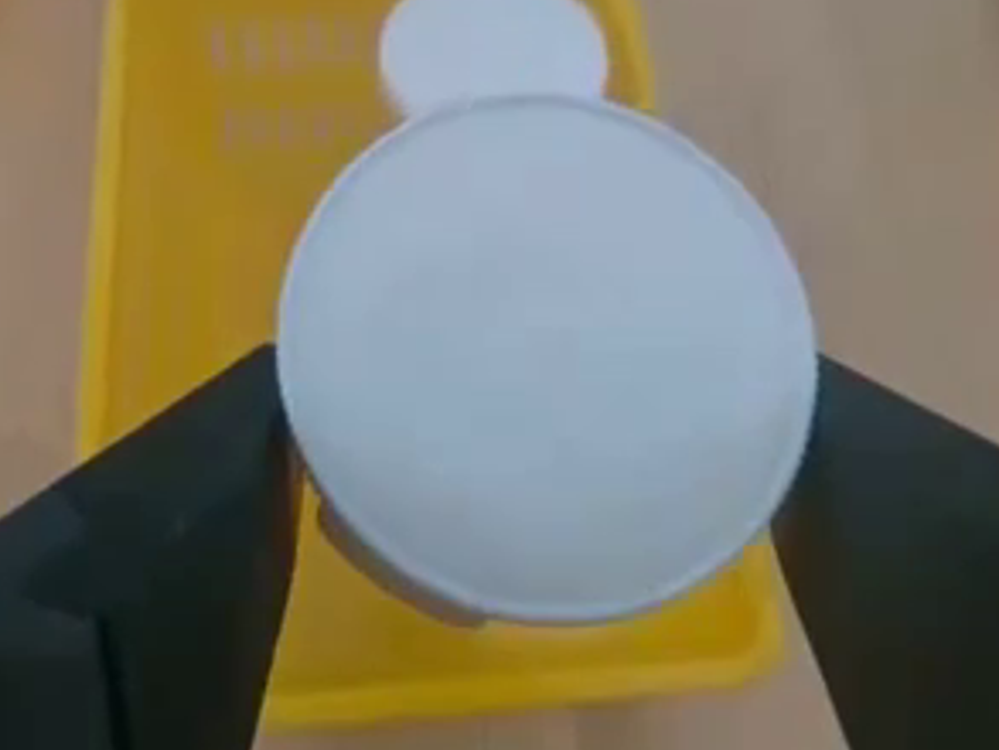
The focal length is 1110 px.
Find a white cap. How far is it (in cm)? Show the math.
Pixel: (547, 346)
Endpoints: (281, 359), (813, 359)
Size in the image = 813 - 281 = 532 px
True size ≈ 4.6 cm
Distance = focal length · true size / size in the image = 1110 · 4.6 / 532 = 9.6 cm
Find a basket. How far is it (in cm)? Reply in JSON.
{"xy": [236, 93], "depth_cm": 26.2}
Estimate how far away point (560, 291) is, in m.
0.10
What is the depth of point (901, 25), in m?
0.31
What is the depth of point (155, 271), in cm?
22.7
